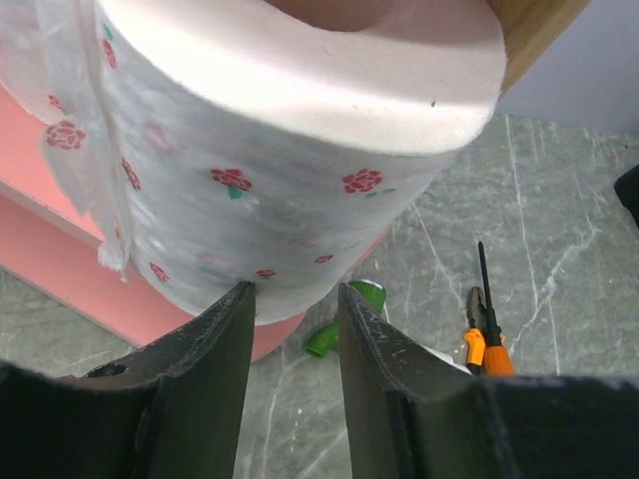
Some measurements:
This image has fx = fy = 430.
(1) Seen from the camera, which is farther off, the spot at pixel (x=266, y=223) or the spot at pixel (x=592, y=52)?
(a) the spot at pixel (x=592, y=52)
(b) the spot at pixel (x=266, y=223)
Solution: (a) the spot at pixel (x=592, y=52)
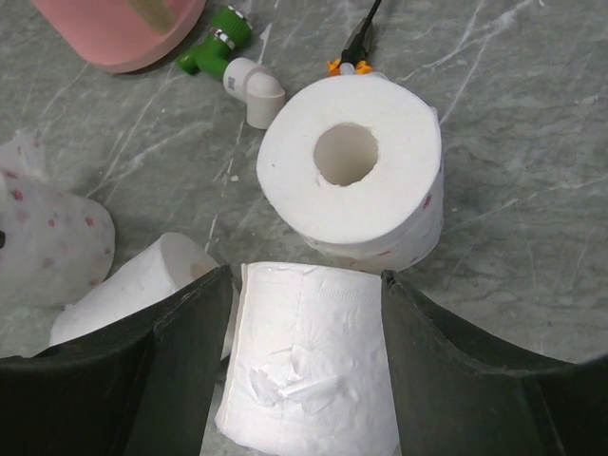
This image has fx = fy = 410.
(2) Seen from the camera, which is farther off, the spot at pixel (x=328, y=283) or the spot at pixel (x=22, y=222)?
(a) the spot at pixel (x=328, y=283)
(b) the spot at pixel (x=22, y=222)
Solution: (b) the spot at pixel (x=22, y=222)
